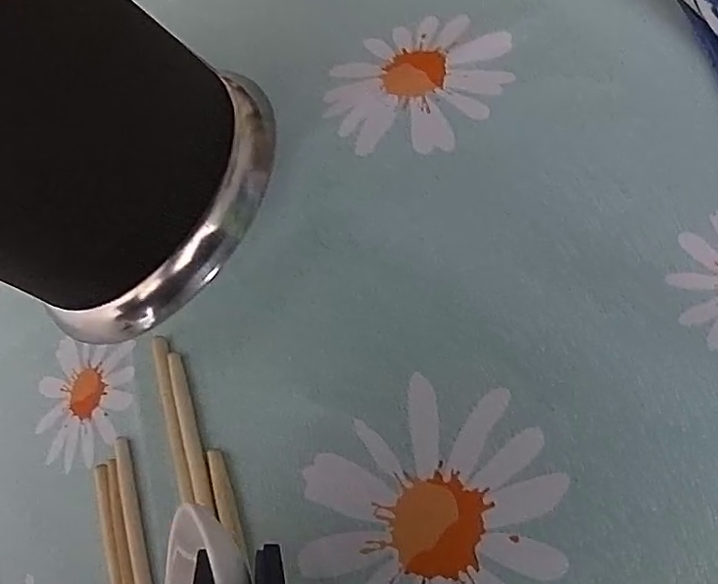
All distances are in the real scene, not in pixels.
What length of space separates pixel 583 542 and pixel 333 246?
10.1 centimetres

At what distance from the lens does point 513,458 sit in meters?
0.125

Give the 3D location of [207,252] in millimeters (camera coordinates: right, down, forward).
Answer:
(-47, -13, 186)

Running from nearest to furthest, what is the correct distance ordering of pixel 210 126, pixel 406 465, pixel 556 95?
pixel 406 465
pixel 556 95
pixel 210 126

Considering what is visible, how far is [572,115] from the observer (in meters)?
0.153

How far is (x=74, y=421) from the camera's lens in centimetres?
19.0

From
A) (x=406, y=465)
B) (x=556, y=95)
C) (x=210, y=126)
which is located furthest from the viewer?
(x=210, y=126)

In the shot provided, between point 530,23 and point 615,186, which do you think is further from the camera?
point 530,23

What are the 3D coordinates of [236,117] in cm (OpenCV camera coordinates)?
(-3.9, -6.1, 19.8)

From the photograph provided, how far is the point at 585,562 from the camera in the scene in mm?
109

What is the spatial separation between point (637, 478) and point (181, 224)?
5.69 inches

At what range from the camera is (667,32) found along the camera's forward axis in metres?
0.149

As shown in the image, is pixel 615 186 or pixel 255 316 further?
pixel 255 316

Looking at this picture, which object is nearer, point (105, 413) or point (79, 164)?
point (79, 164)

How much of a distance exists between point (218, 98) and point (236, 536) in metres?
0.139

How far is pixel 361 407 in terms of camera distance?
146 mm

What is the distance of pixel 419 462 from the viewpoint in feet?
0.439

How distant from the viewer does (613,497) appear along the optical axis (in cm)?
11.2

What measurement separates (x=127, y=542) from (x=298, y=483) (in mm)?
59

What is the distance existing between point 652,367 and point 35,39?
0.530ft

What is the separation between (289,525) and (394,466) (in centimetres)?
3.1

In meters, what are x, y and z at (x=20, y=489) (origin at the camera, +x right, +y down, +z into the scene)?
(-0.126, 0.071, 0.191)

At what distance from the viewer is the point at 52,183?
0.478 ft
